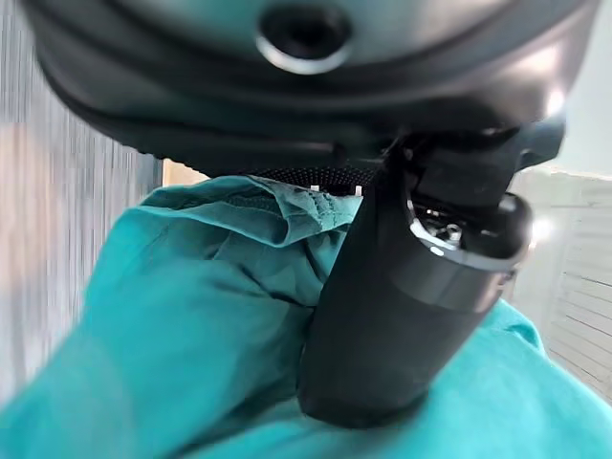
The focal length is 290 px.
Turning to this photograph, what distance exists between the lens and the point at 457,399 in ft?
0.278

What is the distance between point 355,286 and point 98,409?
0.307ft

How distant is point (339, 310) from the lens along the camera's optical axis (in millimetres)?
78

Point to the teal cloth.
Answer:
(190, 334)

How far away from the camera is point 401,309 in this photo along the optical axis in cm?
6.6

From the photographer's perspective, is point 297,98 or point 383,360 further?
point 383,360

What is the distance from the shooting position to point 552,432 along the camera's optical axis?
0.083 metres

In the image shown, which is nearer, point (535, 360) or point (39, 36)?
point (39, 36)

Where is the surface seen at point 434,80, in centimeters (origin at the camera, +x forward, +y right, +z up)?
(4.6, 1.8, 2.5)

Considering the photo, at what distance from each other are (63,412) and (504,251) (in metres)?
0.139

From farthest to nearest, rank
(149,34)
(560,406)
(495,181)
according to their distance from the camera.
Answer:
(560,406) > (495,181) > (149,34)

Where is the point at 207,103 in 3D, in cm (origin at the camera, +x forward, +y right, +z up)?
(5.0, -1.9, 2.4)

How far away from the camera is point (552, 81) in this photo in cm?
4.7

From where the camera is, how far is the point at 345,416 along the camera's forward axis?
0.274ft

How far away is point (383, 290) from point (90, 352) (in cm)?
10.7

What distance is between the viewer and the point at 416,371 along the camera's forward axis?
0.244 feet

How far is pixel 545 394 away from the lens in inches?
3.59

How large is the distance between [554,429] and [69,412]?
15.2 cm
